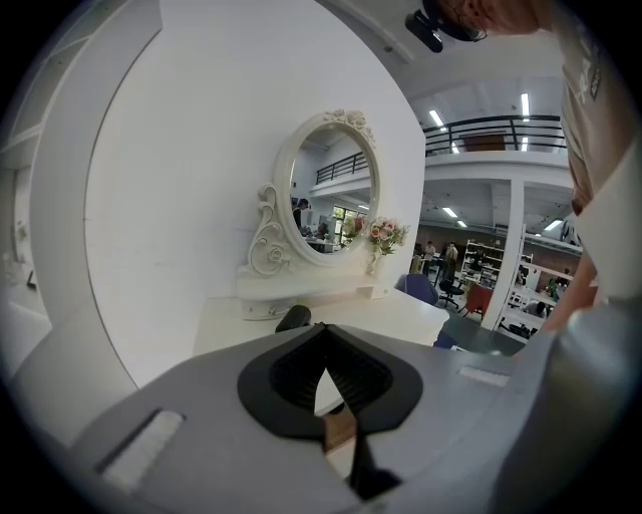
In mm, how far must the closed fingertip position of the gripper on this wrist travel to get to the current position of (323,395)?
250

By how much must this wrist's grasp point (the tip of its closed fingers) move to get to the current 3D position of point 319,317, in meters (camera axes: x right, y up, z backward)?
(-0.023, -0.169, -0.394)

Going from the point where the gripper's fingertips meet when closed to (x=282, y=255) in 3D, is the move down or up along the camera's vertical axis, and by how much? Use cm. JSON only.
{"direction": "up", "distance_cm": 4.8}

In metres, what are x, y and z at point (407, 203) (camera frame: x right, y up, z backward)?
(0.608, 0.367, -0.986)

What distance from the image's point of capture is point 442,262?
4.271 meters

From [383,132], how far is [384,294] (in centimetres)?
92.0

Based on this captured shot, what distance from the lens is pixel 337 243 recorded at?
0.722 metres

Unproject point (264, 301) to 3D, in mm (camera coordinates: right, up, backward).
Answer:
(-174, -140, -416)

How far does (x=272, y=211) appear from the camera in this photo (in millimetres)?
487

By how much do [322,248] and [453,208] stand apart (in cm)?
670.7

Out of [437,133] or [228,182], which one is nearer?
[228,182]

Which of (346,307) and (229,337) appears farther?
(346,307)

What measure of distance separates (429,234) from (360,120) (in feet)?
23.615

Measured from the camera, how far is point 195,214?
389 millimetres

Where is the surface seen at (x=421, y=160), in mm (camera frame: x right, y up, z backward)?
(833, 798, -1034)

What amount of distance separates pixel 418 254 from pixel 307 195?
271.71 inches

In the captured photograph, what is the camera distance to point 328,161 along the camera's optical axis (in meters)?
0.585

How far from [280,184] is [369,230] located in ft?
1.388

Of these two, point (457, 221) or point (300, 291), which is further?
point (457, 221)

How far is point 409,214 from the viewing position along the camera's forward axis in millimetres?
1039

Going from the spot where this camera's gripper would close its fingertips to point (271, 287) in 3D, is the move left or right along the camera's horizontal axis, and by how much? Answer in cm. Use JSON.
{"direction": "left", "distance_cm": 17.8}

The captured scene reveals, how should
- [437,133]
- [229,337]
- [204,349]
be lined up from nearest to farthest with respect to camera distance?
[204,349]
[229,337]
[437,133]

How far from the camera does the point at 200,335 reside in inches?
11.86

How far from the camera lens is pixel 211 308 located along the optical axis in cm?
41.9

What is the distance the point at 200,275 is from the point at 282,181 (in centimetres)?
43.2

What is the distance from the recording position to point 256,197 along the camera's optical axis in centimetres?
47.8

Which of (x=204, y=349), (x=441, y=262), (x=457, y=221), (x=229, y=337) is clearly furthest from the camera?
(x=457, y=221)
